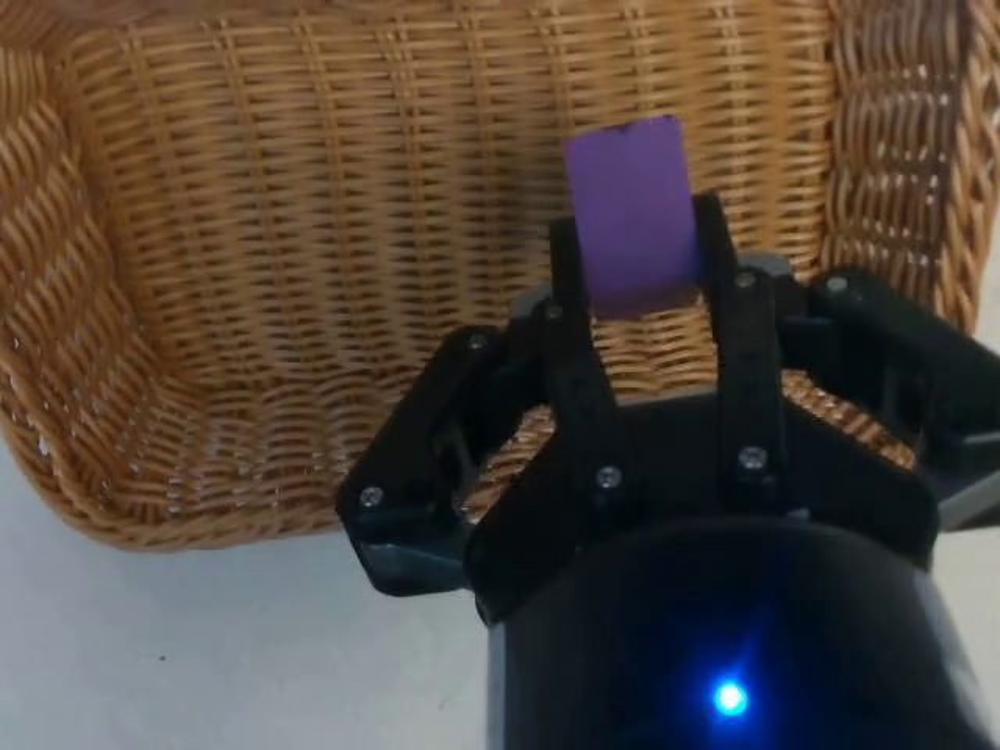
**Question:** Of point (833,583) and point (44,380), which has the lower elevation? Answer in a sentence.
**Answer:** Of point (833,583) and point (44,380), point (44,380) is lower.

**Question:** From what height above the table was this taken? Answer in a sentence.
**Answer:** The lens's height over the table is 0.296 meters.

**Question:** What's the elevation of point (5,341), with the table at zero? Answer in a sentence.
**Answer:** Relative to the table, the height of point (5,341) is 0.056 meters.

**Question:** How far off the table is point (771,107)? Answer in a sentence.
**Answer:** Point (771,107) is 0.000 meters above the table.

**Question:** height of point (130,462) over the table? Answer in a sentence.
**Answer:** Measured up from the table, point (130,462) is at 0.041 meters.

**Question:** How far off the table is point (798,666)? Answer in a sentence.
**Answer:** Relative to the table, the height of point (798,666) is 0.231 meters.

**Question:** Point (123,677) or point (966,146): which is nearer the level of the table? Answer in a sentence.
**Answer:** The one that's lower is point (123,677).

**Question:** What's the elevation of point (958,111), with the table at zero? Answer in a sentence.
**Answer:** Relative to the table, the height of point (958,111) is 0.044 meters.

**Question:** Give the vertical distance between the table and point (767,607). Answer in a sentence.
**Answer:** Measured up from the table, point (767,607) is at 0.223 meters.

